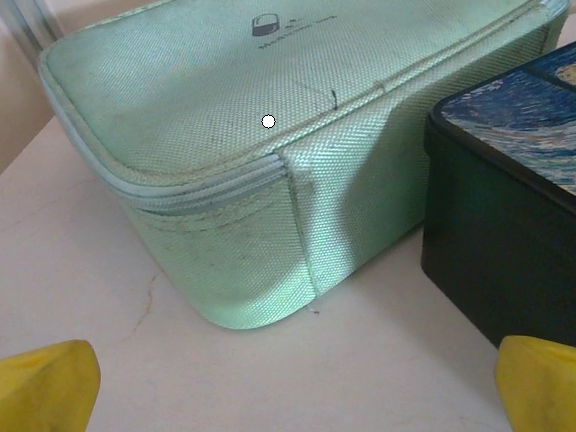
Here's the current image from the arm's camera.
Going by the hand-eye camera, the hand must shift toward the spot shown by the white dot up.
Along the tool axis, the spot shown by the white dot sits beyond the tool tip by 3.0 in.
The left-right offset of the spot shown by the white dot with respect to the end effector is 0.4 in left.
